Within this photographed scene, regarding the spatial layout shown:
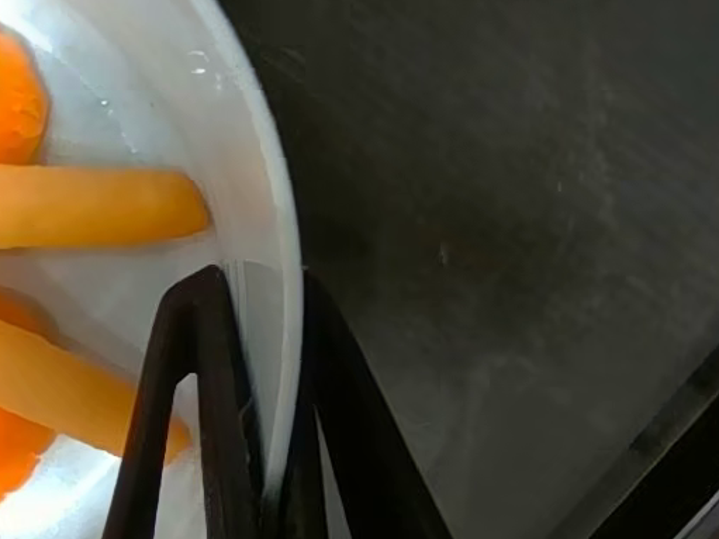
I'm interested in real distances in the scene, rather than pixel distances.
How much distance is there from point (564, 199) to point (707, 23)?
1.26 inches

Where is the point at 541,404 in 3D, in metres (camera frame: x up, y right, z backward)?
(-0.024, 0.030, -0.164)

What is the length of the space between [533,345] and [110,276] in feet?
0.235

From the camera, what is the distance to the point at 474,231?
0.495 feet

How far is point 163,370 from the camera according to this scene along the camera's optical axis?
0.107 metres

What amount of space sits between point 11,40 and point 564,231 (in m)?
0.091

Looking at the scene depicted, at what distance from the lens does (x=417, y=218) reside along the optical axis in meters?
0.148

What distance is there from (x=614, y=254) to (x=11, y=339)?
9.7 cm

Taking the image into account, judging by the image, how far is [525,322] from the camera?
0.158 metres

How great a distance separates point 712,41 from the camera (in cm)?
15.1

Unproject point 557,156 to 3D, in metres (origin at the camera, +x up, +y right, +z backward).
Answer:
(0.017, 0.029, -0.151)

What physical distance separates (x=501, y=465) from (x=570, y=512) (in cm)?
1.8

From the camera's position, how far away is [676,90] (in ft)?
0.499

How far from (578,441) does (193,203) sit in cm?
8.2

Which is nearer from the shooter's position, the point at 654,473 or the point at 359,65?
the point at 359,65

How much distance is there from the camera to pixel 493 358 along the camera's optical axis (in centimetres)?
15.9

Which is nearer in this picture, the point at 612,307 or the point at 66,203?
the point at 66,203

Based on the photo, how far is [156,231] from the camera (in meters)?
0.129

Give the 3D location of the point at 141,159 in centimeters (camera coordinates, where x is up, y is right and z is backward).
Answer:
(1.7, -3.3, -13.4)

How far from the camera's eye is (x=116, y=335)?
0.459ft
